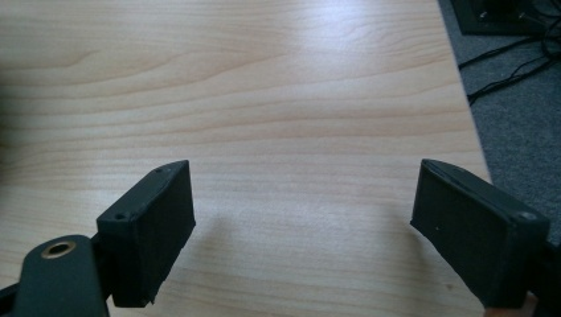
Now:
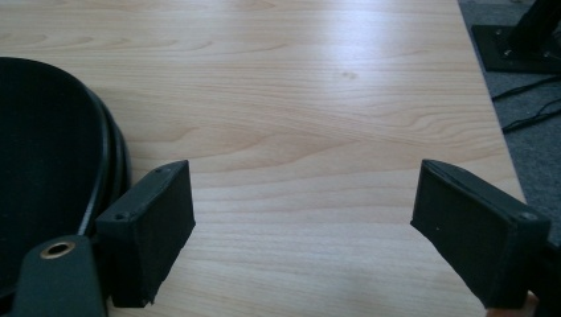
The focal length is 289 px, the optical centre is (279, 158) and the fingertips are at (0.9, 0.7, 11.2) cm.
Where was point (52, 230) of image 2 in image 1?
out of view
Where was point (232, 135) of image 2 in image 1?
[139, 56]
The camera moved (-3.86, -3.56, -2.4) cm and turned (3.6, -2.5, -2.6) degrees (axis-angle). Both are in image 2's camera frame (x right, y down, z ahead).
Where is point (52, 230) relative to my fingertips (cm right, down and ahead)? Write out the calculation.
Same point in image 1: out of view, so can't triangulate
Depth by eye ≈ 14.2 cm
Right of the camera ≈ -11.3 cm
Down from the camera ≈ 3.6 cm
Offset = (right, down, depth) - fingertips = (-11.3, 3.6, 14.2) - (0.9, 0.7, 11.2) = (-12.2, 2.9, 3.0) cm
Between the fingers? no
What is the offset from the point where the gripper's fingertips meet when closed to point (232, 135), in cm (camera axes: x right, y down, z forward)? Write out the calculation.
Same point in image 1: (139, 56)
Lens distortion: small
With the camera's turn undone = (139, 56) rotated by (-3.6, 2.5, 2.6) degrees = (161, 72)
Parallax in x = 161 - 232 = -71 px
Pixels from centre = 161 - 279 = -118 px
Depth = (focal length × move right - pixels from centre × move ahead) / parallax = (289 × (-3.86) - (-118) × (-2.4)) / (-71) = (-1115.54 - 283.2) / (-71) = -1398.74 / (-71) = 19.7 cm
Right of the camera = (x - centre x) × depth / focal length = (232 - 279) × 19.7 / 289 = -3.2 cm
Down from the camera = (y - centre y) × depth / focal length = (135 - 158) × 19.7 / 289 = -1.6 cm
Offset = (right, down, depth) - fingertips = (-3.2, -1.6, 19.7) - (0.9, 0.7, 11.2) = (-4.1, -2.3, 8.5) cm
Between the fingers? no
